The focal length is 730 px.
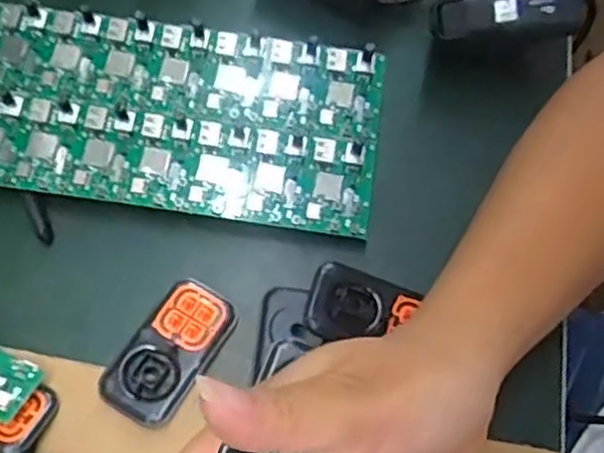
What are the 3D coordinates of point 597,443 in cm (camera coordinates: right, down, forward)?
(18.9, 14.0, 47.3)

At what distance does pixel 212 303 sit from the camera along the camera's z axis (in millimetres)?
367

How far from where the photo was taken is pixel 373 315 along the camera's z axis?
0.36 m

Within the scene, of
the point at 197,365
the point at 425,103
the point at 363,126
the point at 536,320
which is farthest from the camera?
the point at 425,103

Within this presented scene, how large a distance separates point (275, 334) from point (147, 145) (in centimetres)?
12.4

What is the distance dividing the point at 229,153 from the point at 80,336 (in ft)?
0.41

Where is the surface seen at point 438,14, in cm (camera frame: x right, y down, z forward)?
(7.3, -11.4, 40.4)

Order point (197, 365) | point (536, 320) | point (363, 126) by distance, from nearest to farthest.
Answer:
point (536, 320), point (197, 365), point (363, 126)

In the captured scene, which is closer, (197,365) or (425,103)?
(197,365)

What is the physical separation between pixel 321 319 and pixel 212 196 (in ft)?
0.28

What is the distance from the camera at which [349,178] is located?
1.286 ft

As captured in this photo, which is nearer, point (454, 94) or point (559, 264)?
point (559, 264)

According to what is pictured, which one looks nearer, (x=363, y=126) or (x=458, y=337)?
(x=458, y=337)

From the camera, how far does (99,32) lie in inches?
16.05

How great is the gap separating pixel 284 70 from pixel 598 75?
16.0cm

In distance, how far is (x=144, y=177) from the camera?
381 millimetres

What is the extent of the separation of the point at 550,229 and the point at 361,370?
0.14 metres

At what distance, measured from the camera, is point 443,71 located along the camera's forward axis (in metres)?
0.42

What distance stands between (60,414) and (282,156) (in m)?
0.17

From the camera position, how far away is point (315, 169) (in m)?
0.39

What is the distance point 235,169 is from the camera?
38.5 centimetres

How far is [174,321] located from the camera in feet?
1.18

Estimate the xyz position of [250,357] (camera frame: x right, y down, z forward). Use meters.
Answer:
(-0.026, 0.067, 0.365)
